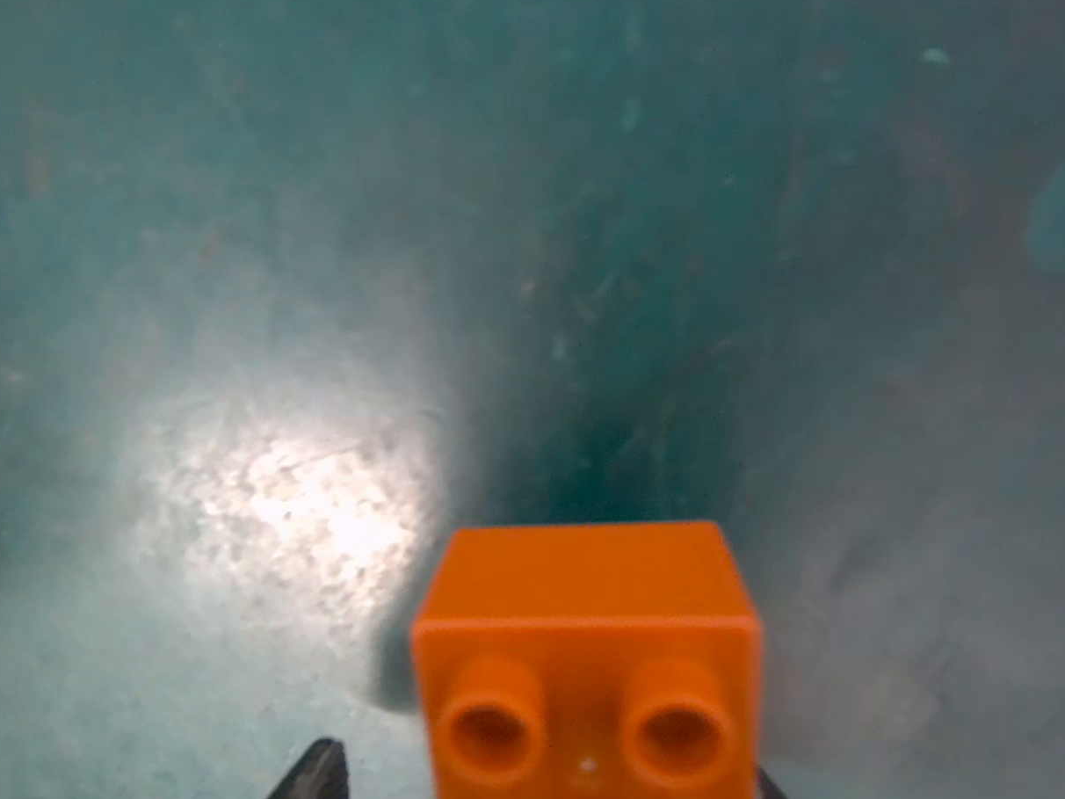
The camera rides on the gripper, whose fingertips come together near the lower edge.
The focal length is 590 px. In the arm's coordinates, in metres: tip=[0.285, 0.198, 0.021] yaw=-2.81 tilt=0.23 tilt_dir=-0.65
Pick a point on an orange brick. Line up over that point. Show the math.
Orange brick: pixel (583, 633)
Going straight down, the gripper lands at: (511, 720)
Error right in the picture ~ 0.011 m
Error up in the picture ~ 0.044 m
Picture right, in the arm's axes = (cos(yaw), sin(yaw)) = (cos(-2.81), sin(-2.81)) = (-0.946, -0.326)
Picture up, in the arm's axes = (-sin(yaw), cos(yaw)) = (0.326, -0.946)
Move = error right * picture right + error up * picture up = 0.011 * (-0.946, -0.326) + 0.044 * (0.326, -0.946) = (0.004, -0.045) m
New position = tip + move = (0.285, 0.198) + (0.004, -0.045) = (0.289, 0.153) m
Distance to move = sqrt(0.004**2 + (-0.045)**2) = 0.045 m
Lined up to begin with (within 0.02 m)? 0.045 >= 0.02, so no
